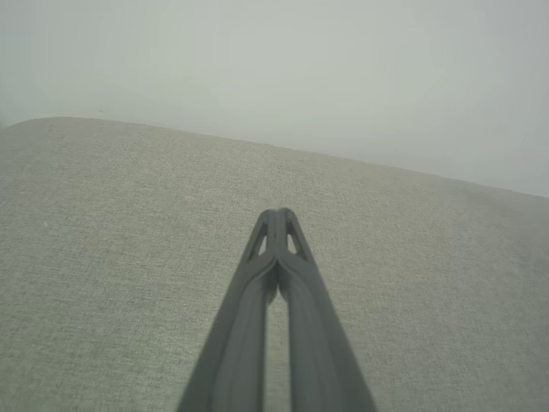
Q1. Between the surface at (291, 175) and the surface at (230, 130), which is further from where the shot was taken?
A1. the surface at (230, 130)

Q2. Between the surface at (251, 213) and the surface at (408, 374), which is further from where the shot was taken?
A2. the surface at (251, 213)

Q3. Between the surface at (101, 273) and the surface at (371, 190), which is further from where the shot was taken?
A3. the surface at (371, 190)

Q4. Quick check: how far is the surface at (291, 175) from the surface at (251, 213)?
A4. 4.4 in

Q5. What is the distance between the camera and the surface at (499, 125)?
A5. 24.5 in

